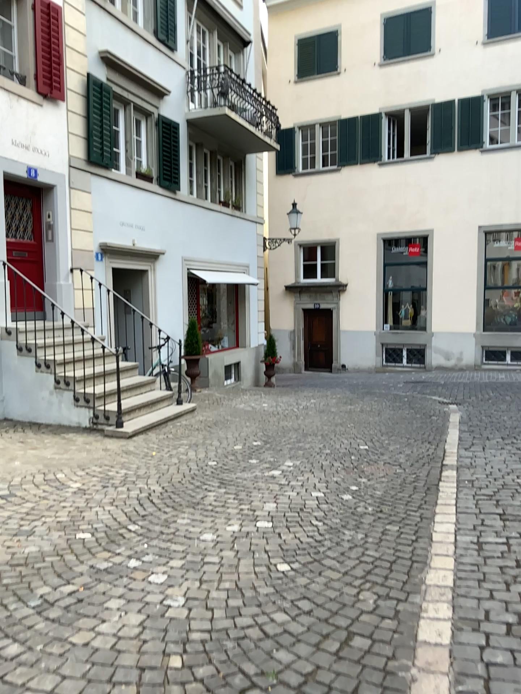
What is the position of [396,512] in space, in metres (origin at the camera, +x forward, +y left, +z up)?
(4.25, -0.99, -1.24)

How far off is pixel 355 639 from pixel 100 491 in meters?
2.79

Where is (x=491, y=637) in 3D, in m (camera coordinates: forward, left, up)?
(2.54, -1.01, -1.29)

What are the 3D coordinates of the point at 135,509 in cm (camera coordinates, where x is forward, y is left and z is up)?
(427, 93, -122)

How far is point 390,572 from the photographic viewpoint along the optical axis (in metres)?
3.25

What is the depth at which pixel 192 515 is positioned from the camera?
4152 mm

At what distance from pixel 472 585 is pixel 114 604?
1845 mm

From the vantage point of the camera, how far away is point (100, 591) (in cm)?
296

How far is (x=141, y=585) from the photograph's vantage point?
9.94 feet

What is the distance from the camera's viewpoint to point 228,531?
3844mm

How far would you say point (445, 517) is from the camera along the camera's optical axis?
13.6 ft

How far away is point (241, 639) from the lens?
2.53 metres

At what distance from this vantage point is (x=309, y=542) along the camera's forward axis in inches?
145

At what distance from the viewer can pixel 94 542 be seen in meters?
3.64
